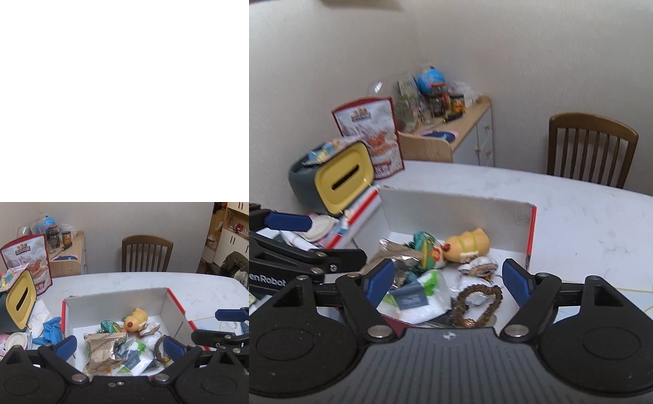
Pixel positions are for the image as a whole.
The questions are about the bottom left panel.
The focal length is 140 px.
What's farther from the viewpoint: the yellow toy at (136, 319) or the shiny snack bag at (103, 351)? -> yellow toy
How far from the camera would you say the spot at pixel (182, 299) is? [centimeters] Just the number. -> 52.9
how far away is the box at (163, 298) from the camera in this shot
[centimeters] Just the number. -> 40.4
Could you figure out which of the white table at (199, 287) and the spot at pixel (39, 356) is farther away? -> white table at (199, 287)
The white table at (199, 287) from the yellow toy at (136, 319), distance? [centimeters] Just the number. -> 43.0
